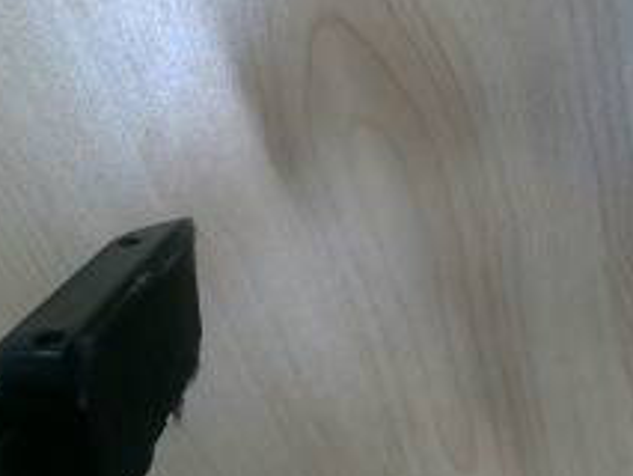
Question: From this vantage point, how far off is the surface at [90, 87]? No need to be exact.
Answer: It's about 0.13 meters away.

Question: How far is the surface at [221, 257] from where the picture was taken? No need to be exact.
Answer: Roughly 0.15 meters.

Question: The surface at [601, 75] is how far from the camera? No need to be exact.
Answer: About 0.13 meters from the camera.

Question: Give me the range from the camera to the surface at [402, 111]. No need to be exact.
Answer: About 0.13 meters from the camera.

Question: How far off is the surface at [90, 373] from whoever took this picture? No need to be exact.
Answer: I'd estimate 0.07 meters.

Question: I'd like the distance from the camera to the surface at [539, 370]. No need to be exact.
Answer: About 0.16 meters from the camera.

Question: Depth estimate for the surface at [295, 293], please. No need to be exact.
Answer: Looks like 0.15 meters.

